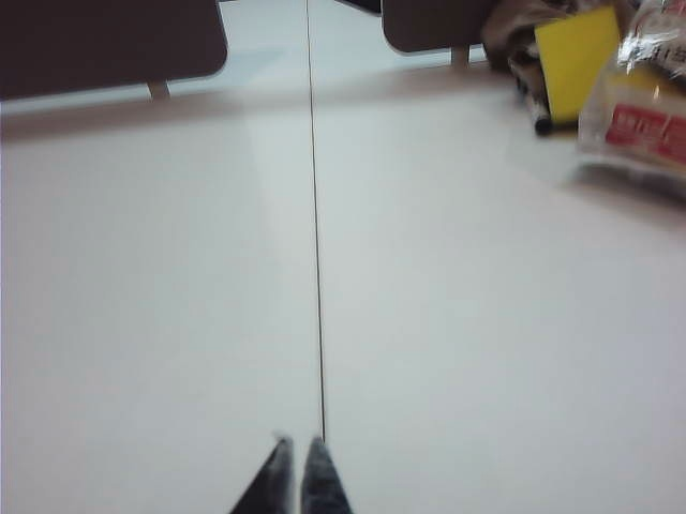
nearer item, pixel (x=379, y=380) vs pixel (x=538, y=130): Pixel (x=379, y=380)
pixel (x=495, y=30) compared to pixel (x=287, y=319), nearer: Pixel (x=287, y=319)
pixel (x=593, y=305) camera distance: 279 mm
